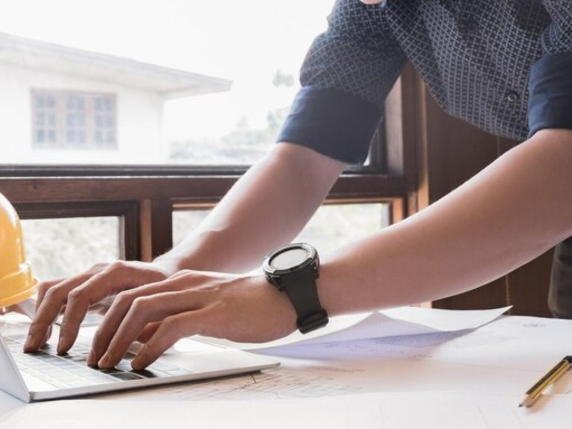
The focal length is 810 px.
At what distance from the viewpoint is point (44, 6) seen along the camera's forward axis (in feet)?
5.38

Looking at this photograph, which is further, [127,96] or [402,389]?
[127,96]

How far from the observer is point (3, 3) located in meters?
1.57

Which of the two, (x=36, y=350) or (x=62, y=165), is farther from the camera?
(x=62, y=165)

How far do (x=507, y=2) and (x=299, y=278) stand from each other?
56 cm

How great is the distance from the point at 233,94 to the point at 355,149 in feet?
2.40

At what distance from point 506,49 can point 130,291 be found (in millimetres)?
685

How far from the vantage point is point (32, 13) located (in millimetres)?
1622

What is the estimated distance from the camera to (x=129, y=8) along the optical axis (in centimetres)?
178

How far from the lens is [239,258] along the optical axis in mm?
1169

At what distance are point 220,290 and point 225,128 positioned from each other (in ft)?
4.00

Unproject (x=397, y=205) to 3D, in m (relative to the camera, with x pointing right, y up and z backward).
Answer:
(0.31, 0.02, -2.25)

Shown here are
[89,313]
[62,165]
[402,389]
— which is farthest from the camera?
[62,165]

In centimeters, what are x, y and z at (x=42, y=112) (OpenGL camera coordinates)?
(-49, 21, -163)

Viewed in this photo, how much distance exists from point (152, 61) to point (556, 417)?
4.74ft

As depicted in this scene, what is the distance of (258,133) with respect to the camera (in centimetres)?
204

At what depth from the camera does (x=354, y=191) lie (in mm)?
2089

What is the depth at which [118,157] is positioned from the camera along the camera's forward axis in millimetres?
1750

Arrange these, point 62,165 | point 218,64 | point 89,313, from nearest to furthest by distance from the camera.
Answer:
point 89,313 < point 62,165 < point 218,64

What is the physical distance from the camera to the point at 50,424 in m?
0.55

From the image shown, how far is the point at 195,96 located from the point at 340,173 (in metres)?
0.63

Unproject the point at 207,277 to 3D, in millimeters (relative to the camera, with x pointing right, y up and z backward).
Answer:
(-78, -63, -810)
